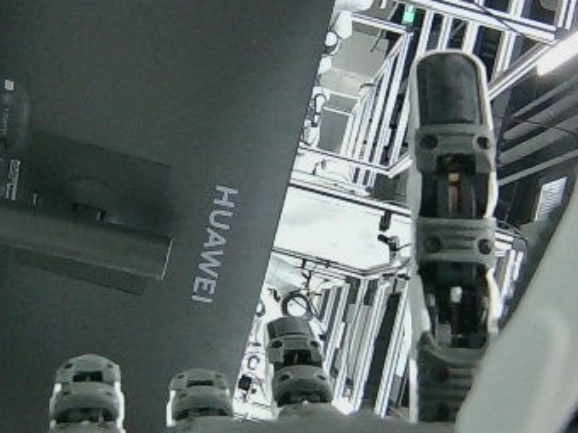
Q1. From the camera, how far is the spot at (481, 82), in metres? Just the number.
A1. 0.200

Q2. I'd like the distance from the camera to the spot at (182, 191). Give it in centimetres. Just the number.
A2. 65.5

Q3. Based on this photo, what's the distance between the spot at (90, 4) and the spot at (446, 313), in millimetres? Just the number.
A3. 532

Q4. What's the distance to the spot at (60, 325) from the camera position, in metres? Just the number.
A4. 0.692

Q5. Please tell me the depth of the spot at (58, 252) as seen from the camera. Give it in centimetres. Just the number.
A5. 58.7

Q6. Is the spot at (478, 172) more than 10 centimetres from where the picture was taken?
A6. Yes.

